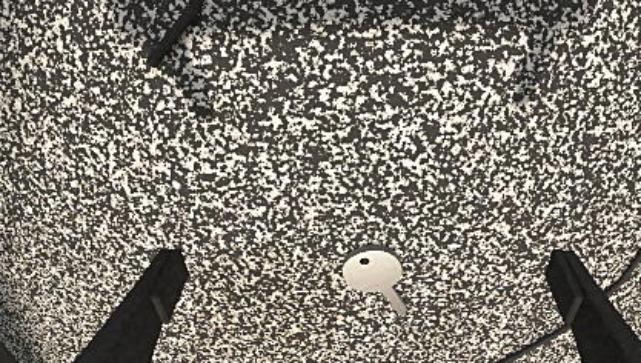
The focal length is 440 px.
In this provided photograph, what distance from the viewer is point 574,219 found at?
164mm

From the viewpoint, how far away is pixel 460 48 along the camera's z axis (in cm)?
12.8

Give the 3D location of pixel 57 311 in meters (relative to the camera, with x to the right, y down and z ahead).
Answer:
(-0.154, 0.076, 0.219)

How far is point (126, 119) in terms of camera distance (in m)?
0.148

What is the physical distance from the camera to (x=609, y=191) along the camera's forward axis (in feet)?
0.509

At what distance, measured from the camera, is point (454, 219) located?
0.543 ft

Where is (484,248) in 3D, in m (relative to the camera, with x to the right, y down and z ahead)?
(0.068, 0.029, 0.174)

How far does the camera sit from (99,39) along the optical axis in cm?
13.2

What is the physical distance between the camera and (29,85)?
142mm

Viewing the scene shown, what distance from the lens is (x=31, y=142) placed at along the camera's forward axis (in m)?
0.156

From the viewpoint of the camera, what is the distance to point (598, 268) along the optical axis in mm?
180

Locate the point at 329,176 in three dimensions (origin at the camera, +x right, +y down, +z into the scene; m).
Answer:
(0.003, -0.002, 0.157)
